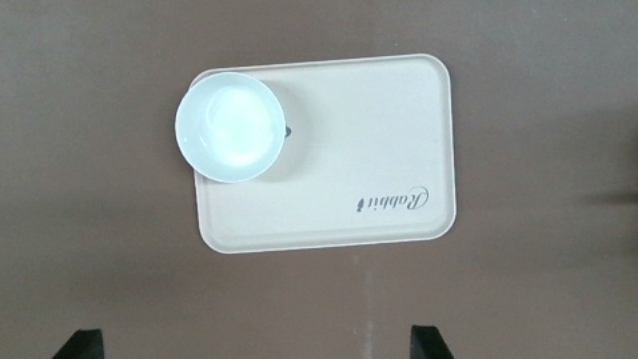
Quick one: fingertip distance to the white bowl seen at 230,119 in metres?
around 0.439 meters
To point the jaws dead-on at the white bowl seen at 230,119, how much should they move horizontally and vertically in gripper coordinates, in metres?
left by 0.061 meters; up by 0.050 meters
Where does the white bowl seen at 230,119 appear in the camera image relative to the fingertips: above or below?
above
